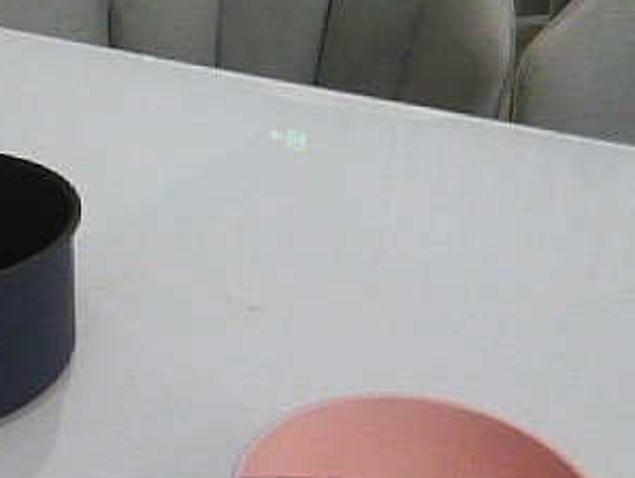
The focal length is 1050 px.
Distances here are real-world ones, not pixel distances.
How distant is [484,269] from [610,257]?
0.09 m

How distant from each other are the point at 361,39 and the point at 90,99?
433 millimetres

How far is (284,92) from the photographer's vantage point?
0.98 m

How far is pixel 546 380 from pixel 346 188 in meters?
0.26

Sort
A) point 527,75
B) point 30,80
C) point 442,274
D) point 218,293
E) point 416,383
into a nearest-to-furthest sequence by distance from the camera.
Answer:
point 416,383, point 218,293, point 442,274, point 30,80, point 527,75

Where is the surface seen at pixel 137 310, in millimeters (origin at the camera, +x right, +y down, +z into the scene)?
(-104, 41, 601)

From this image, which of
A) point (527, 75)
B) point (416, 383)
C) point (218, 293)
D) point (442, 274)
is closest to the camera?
point (416, 383)

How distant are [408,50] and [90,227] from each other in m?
0.62

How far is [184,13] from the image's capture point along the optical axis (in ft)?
4.19

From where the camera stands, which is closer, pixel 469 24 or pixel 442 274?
pixel 442 274

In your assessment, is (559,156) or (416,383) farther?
(559,156)

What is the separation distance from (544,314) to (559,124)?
1.714ft

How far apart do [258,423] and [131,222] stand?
243 millimetres

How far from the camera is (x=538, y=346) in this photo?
23.70 inches

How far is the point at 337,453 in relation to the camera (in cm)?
43.9

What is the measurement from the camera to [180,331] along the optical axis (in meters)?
0.58

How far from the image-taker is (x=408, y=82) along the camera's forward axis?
1222 millimetres

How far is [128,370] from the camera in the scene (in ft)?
1.78

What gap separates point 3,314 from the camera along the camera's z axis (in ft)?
1.52

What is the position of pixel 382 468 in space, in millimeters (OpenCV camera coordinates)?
(27, 96, 443)

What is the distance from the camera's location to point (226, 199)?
2.475 feet

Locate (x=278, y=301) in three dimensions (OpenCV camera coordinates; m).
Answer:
(-0.023, 0.037, 0.623)

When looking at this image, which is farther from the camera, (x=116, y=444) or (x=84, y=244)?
(x=84, y=244)
